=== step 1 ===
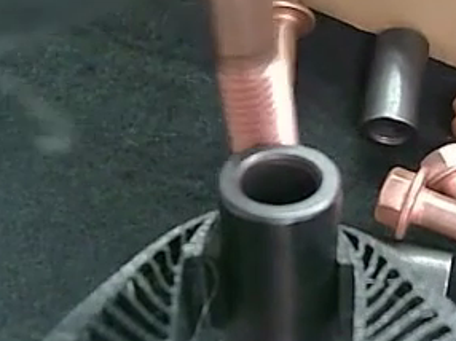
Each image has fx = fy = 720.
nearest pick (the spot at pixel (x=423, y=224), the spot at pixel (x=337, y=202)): the spot at pixel (x=337, y=202)
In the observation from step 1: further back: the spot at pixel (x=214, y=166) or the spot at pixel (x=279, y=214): the spot at pixel (x=214, y=166)
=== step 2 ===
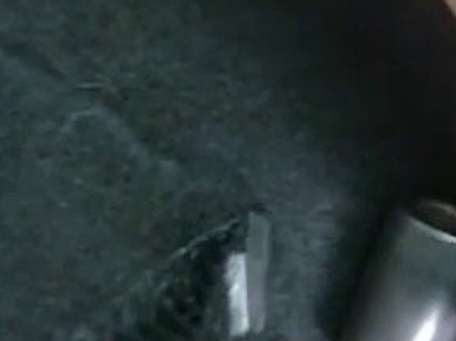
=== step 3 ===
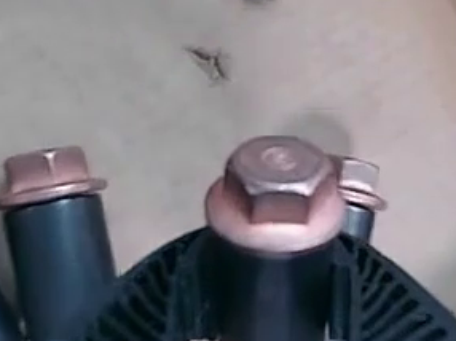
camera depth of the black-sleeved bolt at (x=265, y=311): 11.6 centimetres
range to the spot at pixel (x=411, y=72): 17.9 centimetres
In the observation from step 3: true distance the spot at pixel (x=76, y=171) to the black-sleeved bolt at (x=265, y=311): 5.2 centimetres
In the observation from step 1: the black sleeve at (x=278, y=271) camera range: 11.5 centimetres
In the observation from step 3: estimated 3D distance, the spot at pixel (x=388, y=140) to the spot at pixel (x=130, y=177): 6.3 centimetres
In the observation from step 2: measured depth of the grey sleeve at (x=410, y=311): 11.0 centimetres
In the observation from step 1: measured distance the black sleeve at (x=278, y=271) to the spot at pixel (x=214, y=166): 12.0 centimetres
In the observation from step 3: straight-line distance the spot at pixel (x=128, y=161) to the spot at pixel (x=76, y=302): 3.3 centimetres
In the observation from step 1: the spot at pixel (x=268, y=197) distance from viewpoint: 12.5 centimetres
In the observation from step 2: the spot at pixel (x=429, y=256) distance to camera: 10.7 centimetres
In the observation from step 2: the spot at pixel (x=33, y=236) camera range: 12.2 centimetres
